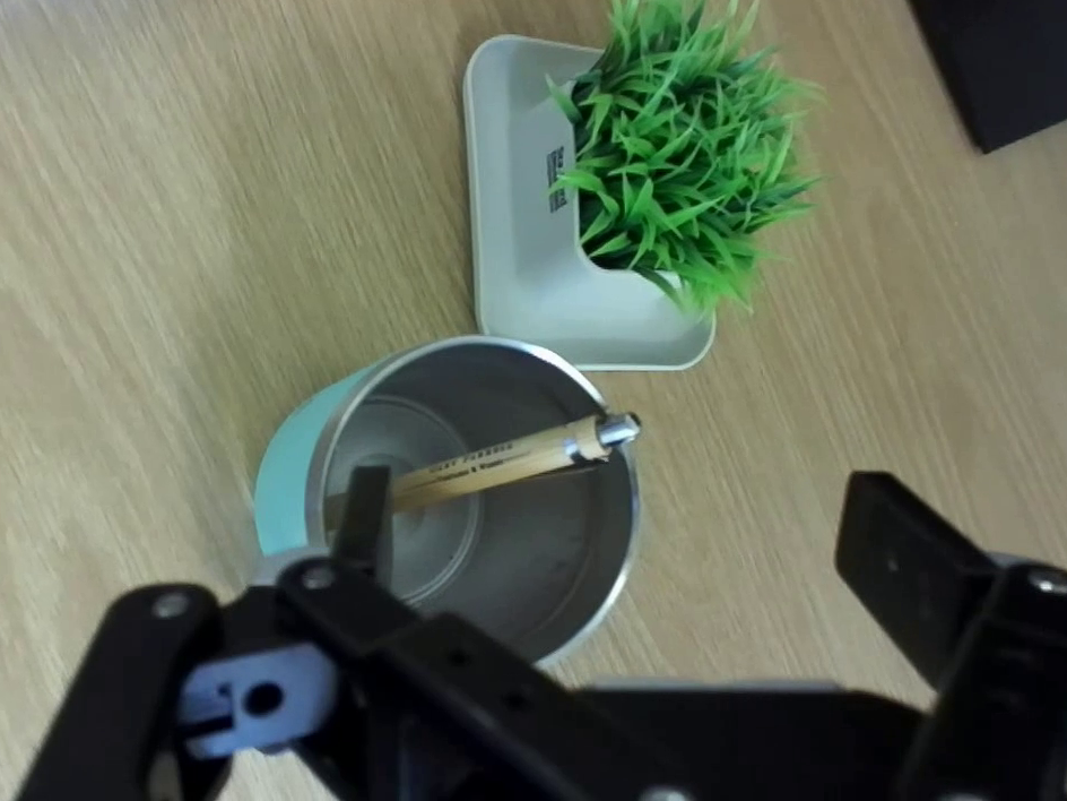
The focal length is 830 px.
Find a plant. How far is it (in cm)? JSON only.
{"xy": [685, 180], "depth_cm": 27.7}
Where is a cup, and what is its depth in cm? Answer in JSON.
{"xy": [514, 553], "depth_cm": 26.9}
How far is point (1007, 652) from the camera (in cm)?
9.3
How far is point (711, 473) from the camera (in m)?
0.364
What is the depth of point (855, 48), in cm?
42.0
